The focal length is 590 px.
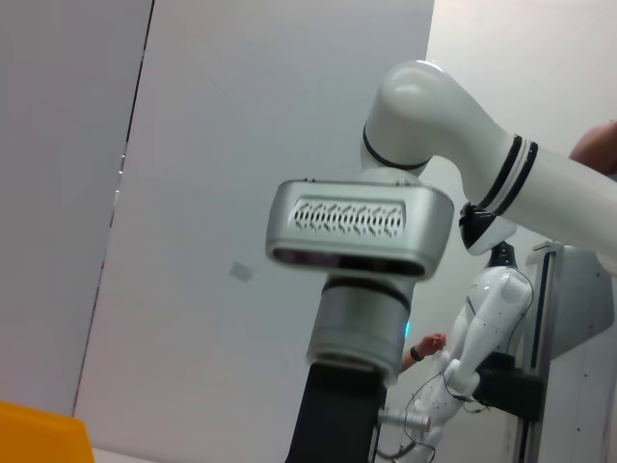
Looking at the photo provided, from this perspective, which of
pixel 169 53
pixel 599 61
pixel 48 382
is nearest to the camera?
pixel 48 382

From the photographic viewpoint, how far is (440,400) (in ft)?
6.041

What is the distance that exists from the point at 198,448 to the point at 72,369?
196mm

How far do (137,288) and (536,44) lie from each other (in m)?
2.272

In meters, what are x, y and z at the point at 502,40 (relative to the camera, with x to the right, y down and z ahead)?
(0.859, -0.829, 2.543)

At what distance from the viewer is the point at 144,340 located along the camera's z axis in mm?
800

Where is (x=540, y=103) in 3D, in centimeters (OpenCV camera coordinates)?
(99.5, -54.7, 248.1)

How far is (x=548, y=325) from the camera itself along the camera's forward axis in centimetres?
189.5

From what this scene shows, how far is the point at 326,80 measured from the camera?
2.647 feet

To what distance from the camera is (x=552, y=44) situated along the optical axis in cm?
250.1

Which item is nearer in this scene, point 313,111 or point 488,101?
point 313,111

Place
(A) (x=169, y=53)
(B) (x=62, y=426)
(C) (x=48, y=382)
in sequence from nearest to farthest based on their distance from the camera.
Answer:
(B) (x=62, y=426) < (C) (x=48, y=382) < (A) (x=169, y=53)

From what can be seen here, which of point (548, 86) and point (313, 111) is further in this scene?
point (548, 86)

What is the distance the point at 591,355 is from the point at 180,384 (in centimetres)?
152.1

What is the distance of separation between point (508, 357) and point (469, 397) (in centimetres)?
20.1

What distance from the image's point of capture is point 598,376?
1849mm

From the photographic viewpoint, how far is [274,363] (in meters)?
0.776

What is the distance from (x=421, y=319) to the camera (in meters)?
2.536

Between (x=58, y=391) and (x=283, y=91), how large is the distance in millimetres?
495

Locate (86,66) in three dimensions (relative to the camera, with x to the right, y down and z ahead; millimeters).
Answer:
(-261, -204, 717)

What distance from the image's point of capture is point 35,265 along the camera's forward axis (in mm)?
680

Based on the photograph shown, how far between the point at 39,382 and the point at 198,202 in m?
0.299
